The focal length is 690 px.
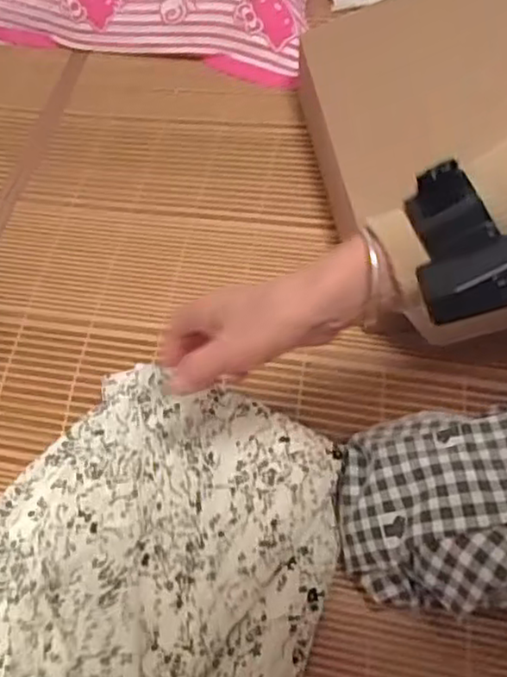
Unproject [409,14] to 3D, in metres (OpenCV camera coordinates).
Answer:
(0.171, -0.363, 0.789)

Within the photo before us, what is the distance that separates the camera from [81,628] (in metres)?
0.471

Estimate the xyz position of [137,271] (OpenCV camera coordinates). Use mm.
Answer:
(-125, -72, 722)

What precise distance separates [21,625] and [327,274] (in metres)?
0.317

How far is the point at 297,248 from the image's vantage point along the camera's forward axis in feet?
2.413

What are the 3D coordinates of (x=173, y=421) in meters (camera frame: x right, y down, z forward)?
(-0.067, 0.067, 0.561)

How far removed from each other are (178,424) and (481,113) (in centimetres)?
62.7

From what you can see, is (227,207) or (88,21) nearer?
(227,207)

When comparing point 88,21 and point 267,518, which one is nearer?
point 267,518

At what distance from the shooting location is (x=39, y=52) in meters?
0.911

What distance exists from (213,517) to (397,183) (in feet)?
2.013

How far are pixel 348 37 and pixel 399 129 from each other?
16.8 centimetres

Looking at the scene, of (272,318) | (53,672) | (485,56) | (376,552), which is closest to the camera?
(272,318)

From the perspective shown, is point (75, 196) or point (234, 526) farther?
point (75, 196)

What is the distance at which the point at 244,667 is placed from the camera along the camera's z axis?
1.609ft

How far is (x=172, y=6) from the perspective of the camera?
88.9 centimetres

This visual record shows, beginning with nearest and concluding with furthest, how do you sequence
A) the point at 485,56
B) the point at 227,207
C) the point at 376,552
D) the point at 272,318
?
1. the point at 272,318
2. the point at 376,552
3. the point at 227,207
4. the point at 485,56

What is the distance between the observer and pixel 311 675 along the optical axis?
1.697 feet

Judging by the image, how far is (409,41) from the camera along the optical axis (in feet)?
2.697

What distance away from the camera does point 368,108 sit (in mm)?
888

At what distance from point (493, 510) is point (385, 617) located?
0.124m

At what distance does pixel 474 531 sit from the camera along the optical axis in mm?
483

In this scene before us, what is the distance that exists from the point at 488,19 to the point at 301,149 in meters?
0.256
